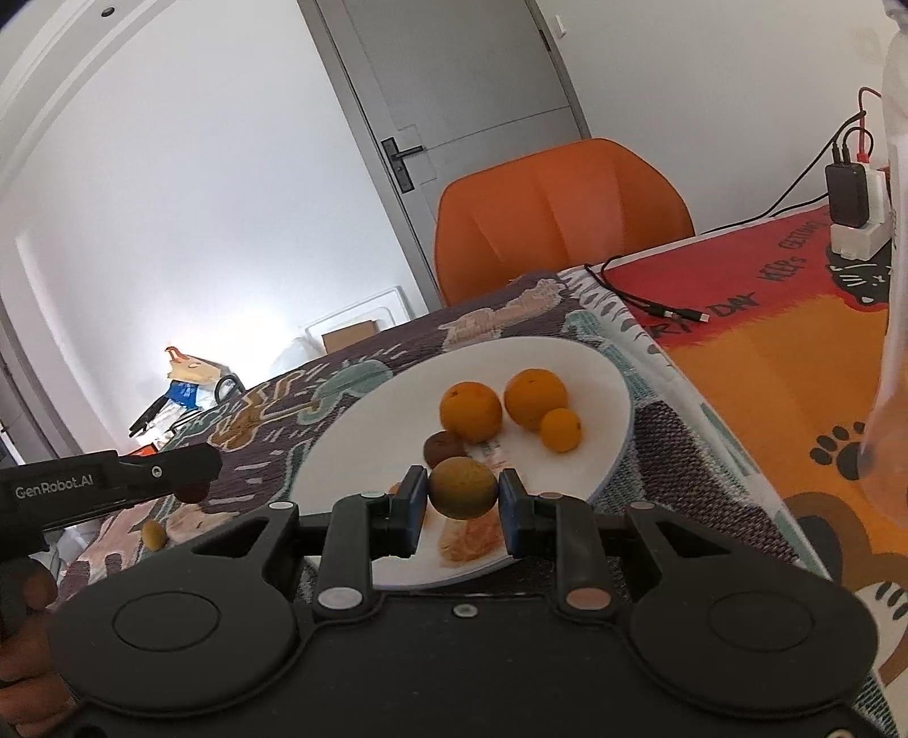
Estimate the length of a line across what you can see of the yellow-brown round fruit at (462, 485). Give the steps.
True size ~ 1.9 cm
Opposite edges: (462, 457), (462, 519)
Apparent size = 519 - 457 = 62 px
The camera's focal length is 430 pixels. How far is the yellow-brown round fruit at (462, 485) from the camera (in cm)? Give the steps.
Depth = focal length * true size / apparent size = 430 * 1.9 / 62 = 13.2 cm
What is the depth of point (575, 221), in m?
0.744
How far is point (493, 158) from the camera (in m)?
1.526
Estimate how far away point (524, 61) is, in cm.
134.3
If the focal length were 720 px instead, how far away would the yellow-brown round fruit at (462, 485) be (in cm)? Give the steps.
Depth = focal length * true size / apparent size = 720 * 1.9 / 62 = 22.1 cm
